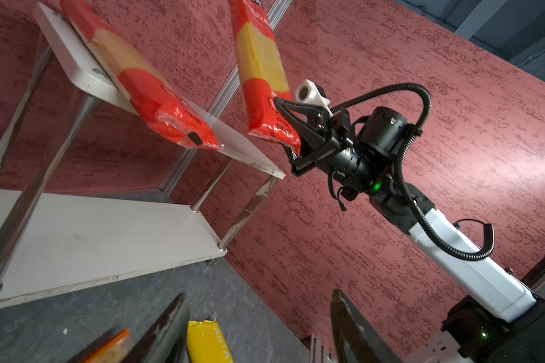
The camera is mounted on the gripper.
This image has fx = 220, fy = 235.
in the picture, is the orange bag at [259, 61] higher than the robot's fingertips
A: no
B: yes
B
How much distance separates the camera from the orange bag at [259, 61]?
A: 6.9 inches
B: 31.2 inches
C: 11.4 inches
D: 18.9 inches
C
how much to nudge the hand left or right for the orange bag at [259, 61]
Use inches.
right by 0.1 inches
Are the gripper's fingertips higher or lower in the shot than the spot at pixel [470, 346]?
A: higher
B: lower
A
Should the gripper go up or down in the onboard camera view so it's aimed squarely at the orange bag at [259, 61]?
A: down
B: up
B
